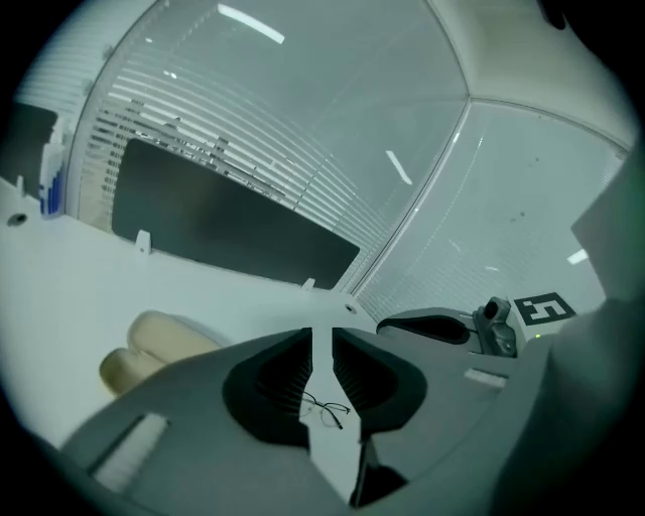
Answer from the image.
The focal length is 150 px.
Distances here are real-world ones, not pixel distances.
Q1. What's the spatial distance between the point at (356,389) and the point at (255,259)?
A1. 43.7 cm

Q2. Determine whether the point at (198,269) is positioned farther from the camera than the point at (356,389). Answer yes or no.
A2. yes

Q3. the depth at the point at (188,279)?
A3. 30.6 cm

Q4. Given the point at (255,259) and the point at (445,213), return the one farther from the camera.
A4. the point at (445,213)

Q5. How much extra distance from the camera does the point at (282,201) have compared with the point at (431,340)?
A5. 33.3 cm

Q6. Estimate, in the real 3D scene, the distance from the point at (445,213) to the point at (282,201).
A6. 78.2 cm

